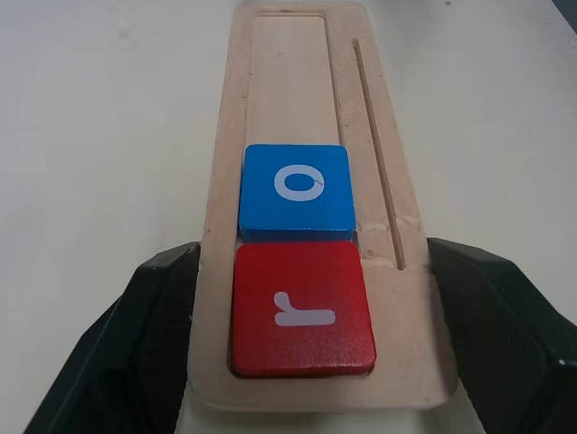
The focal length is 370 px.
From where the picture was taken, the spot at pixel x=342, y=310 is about 80 mm away.
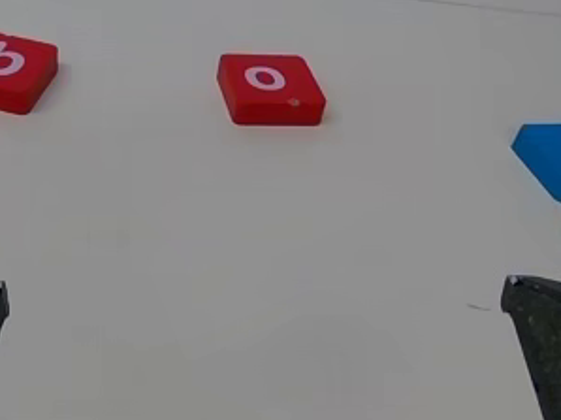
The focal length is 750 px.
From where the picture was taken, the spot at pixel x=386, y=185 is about 245 mm away.
